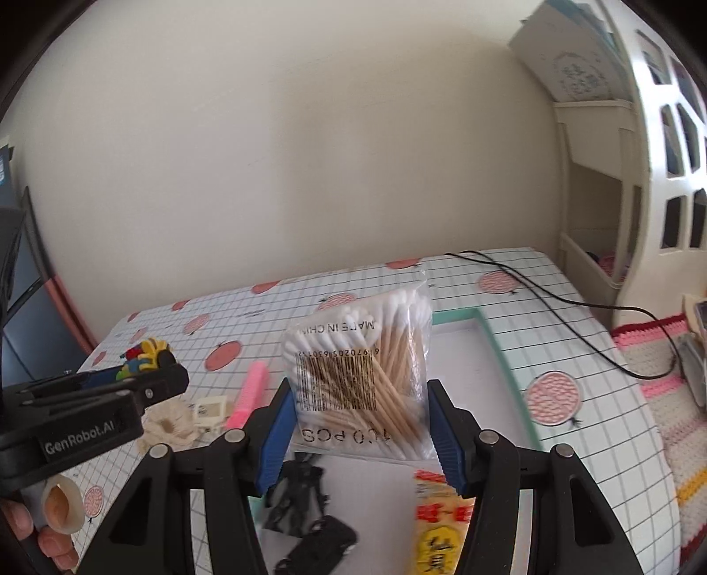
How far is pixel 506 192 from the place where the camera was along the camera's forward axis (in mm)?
424

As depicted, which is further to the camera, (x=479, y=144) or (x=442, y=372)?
(x=479, y=144)

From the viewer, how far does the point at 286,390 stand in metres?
0.10

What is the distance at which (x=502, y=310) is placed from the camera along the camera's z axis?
31.8 cm

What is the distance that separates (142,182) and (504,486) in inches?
33.01

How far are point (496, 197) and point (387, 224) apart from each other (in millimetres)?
222

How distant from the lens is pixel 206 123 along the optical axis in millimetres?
403

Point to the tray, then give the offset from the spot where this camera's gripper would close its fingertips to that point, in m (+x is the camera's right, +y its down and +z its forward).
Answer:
(496, 352), offset (0.139, 0.005, 0.121)

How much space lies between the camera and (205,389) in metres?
0.33

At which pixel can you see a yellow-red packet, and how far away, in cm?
[437,530], 12.0 cm

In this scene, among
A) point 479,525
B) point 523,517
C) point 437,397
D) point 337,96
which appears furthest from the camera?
point 337,96

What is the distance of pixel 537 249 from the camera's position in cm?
47.0

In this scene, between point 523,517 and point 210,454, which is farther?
point 523,517

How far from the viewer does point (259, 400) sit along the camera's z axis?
0.28 meters

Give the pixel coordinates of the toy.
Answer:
(146, 353)

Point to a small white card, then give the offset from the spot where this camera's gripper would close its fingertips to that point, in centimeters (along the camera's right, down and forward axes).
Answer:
(210,409), offset (-16.7, 7.3, 13.2)

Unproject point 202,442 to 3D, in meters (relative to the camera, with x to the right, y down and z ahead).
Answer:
(-0.181, 0.151, 0.252)

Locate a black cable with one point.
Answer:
(552, 297)

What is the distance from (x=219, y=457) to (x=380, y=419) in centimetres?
6.1

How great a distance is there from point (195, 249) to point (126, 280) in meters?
0.41

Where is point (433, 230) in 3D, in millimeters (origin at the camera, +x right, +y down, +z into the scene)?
(145, -158, 494)

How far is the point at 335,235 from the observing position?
526 millimetres
